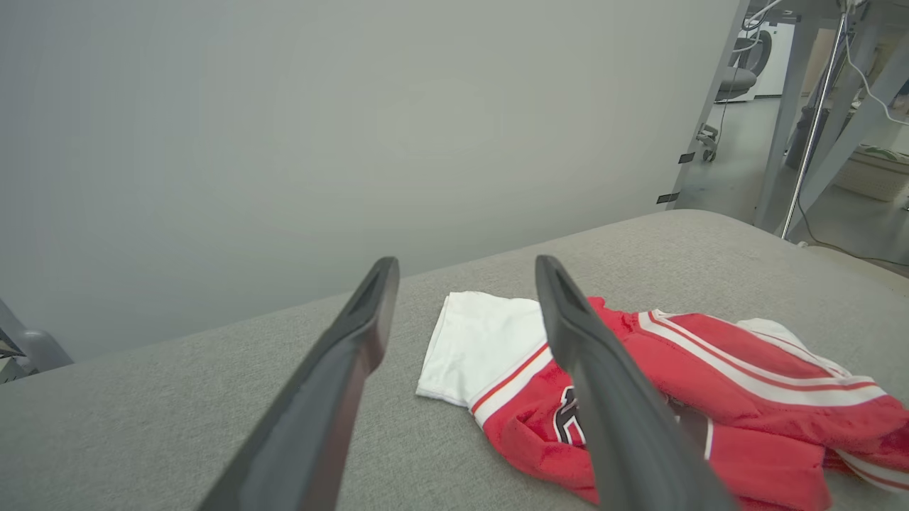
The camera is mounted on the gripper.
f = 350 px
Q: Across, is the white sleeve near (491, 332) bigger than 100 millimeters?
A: No
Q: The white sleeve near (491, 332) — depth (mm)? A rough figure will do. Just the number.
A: 310
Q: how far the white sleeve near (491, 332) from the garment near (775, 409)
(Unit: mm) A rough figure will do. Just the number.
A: 199
